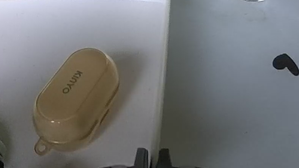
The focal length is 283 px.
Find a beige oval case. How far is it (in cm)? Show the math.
Pixel: (76, 96)
Edge pixels: (45, 86), (102, 122)
Size in the image = sqrt((102 - 45)^2 + (122 - 86)^2) = 67 px
True size ≈ 4.4 cm
Distance = focal length * true size / size in the image = 283 * 4.4 / 67 = 18.6 cm
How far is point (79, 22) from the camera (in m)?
0.27
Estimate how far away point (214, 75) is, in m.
0.24
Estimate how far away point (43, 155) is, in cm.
18.4
